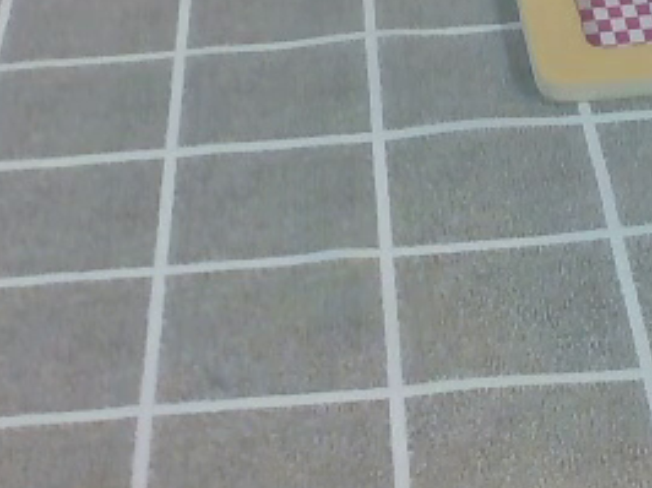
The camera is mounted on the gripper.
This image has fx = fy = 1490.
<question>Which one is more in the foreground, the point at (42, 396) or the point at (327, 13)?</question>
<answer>point at (42, 396)</answer>
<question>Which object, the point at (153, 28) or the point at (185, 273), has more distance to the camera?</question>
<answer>point at (153, 28)</answer>
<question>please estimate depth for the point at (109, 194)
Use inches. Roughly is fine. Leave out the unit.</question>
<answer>14</answer>
